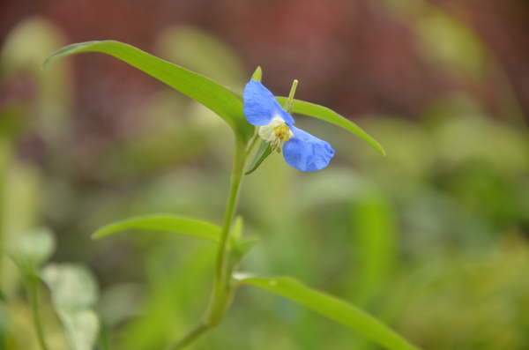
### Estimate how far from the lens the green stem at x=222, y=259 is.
~16.5 centimetres

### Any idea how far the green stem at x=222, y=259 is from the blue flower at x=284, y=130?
~3.6 centimetres

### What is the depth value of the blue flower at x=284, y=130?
~14.8 centimetres

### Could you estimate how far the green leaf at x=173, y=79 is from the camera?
~14.8 centimetres

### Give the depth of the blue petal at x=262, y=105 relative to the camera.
~14.3 centimetres

